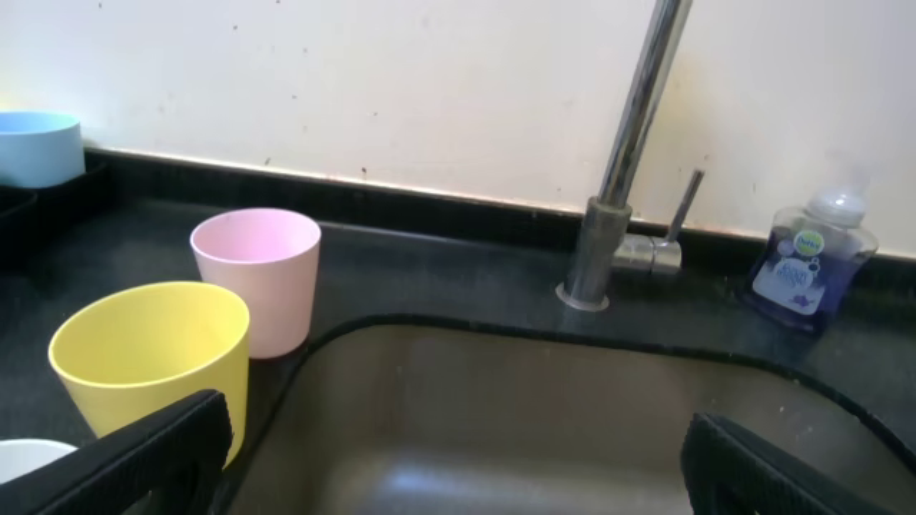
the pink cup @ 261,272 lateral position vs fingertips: left: 11.7cm
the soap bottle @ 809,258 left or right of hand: right
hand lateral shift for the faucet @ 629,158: right: 10.5cm
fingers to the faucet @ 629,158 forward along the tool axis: 26.0cm
